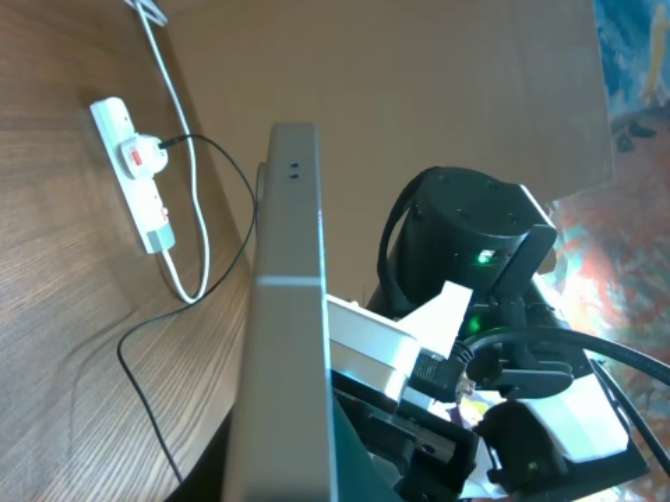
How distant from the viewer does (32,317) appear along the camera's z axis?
1.165 feet

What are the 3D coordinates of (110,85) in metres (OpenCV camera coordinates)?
(-0.305, -0.225, 0.588)

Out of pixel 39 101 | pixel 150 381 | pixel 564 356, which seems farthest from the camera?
pixel 150 381

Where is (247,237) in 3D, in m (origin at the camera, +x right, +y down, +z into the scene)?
(-0.197, -0.030, 1.006)

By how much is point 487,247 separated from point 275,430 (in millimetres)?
175

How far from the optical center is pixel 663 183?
7.422 ft

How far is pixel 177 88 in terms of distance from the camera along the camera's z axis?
33.19 inches

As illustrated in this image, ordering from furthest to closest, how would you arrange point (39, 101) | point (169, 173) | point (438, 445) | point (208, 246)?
point (208, 246), point (169, 173), point (39, 101), point (438, 445)

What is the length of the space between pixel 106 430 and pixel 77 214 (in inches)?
8.63

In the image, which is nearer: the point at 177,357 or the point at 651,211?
the point at 177,357

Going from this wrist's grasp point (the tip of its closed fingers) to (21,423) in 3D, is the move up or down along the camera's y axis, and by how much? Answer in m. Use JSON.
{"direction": "down", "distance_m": 0.097}

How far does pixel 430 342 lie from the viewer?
6.42 inches

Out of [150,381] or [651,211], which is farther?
[651,211]

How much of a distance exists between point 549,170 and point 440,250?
0.84 meters

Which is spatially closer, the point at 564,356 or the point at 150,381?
the point at 564,356

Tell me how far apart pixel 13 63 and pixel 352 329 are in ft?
1.49

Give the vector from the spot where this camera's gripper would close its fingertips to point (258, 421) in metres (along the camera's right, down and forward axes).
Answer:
(-0.001, -0.009, -0.031)

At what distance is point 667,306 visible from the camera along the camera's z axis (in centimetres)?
244.5

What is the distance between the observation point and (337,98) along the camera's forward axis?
90.7 cm

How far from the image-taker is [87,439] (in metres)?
0.38

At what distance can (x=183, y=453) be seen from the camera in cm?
53.4

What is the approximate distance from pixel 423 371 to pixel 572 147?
92.8cm

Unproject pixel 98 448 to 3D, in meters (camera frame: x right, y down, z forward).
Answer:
(-0.217, 0.181, 0.393)

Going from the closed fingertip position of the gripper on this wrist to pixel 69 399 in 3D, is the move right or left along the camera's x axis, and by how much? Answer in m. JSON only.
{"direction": "left", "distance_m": 0.222}

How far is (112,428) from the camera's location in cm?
41.9

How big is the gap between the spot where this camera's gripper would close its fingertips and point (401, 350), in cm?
7.3

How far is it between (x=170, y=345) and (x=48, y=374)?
8.64 inches
